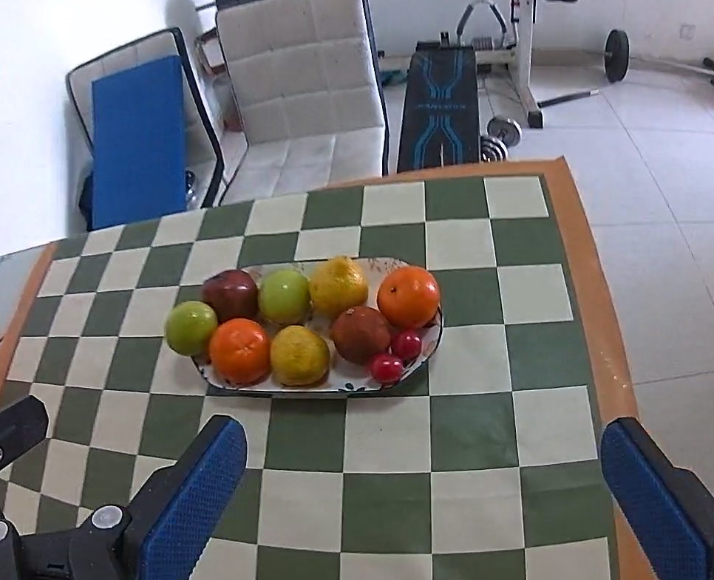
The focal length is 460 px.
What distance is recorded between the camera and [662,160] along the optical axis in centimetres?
150.0

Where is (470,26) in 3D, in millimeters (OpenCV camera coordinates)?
(498, -1256, 1854)

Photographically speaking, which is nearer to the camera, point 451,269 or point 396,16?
point 451,269

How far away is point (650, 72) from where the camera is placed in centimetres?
190.8

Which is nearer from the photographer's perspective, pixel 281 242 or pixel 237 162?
pixel 281 242

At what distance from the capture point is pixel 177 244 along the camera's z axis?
2.004ft

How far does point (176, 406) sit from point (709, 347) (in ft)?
4.440

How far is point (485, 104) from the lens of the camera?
188.7 cm

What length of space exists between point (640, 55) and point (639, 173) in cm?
100.7

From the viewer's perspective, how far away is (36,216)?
98.8 cm

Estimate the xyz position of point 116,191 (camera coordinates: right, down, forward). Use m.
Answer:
(-0.647, -0.256, 1.075)

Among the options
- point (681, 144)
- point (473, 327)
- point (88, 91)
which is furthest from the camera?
point (681, 144)

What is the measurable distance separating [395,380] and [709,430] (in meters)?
1.070

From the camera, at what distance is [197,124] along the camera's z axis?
1161 mm

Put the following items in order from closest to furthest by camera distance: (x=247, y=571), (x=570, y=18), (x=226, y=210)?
1. (x=247, y=571)
2. (x=226, y=210)
3. (x=570, y=18)

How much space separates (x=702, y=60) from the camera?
5.848 ft

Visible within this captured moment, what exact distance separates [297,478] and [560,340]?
289 mm

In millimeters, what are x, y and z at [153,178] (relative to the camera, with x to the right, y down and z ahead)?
(-527, -280, 1062)

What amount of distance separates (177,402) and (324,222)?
283 mm

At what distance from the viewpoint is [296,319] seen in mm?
461

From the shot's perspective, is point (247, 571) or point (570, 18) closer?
point (247, 571)

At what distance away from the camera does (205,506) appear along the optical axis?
9.1cm

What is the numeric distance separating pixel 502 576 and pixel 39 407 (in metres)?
0.350
